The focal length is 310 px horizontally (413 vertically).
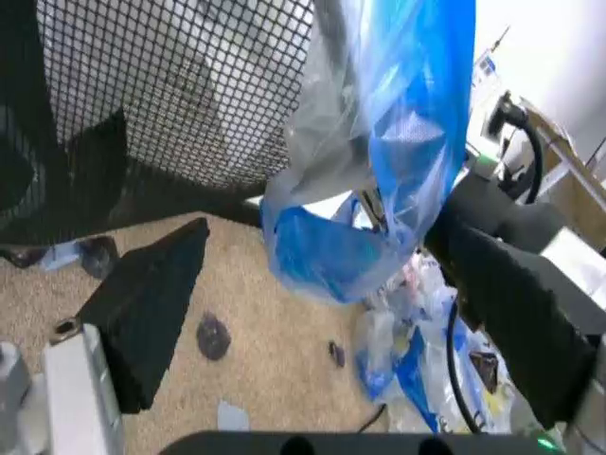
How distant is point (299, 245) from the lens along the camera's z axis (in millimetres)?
156

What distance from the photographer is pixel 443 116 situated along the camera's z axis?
12.4 centimetres

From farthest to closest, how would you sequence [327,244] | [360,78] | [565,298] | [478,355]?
1. [478,355]
2. [327,244]
3. [360,78]
4. [565,298]

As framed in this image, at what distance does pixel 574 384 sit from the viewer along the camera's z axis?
0.072m

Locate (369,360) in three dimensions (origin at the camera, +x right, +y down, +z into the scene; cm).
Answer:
(16.3, 23.5, 74.3)

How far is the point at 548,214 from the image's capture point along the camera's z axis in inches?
6.72

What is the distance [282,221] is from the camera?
0.515 feet

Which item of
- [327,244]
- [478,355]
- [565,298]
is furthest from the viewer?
[478,355]

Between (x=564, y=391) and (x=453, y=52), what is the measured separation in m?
0.090

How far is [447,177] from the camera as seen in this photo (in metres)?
0.134

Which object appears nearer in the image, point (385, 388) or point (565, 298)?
point (565, 298)

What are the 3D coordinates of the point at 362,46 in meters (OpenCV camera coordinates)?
(0.021, -0.049, 0.110)

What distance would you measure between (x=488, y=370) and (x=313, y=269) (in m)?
0.683

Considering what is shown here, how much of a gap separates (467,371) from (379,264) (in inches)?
25.61

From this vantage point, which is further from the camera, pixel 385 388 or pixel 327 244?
pixel 385 388

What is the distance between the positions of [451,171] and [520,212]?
0.073 metres

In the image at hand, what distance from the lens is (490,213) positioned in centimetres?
17.6

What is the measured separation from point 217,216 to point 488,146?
56.0cm

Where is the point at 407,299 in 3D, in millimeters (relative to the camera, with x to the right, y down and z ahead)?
(284, 138, 829)

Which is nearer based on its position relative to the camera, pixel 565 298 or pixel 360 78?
pixel 565 298

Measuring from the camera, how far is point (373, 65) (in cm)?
11.3

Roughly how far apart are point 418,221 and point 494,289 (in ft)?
0.132

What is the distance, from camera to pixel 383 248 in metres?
0.139
